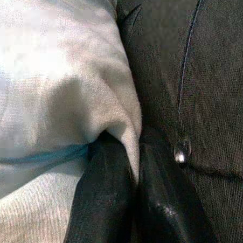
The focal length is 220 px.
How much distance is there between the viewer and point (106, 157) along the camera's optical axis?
0.071 meters

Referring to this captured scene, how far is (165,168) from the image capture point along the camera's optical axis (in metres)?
0.067

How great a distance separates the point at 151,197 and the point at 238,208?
0.032 m

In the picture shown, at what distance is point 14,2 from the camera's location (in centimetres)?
10.0

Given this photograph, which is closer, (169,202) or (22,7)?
(169,202)

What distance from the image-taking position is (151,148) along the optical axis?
0.242ft

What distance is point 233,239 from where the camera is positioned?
7.3 cm

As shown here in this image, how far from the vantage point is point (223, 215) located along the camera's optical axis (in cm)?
7.6

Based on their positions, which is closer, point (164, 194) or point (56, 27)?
point (164, 194)

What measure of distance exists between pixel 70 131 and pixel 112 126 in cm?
1.5

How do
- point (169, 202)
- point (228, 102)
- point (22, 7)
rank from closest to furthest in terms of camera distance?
point (169, 202) < point (228, 102) < point (22, 7)

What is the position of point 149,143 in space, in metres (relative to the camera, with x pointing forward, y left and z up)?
(0.076, -0.009, -0.008)

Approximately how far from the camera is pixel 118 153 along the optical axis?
7.2cm

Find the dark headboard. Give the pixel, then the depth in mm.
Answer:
(216, 73), 87 mm

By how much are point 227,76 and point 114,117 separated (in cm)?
4.5

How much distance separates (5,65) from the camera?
74 mm

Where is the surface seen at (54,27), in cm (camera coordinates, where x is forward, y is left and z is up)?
(9.7, 3.0, 4.2)
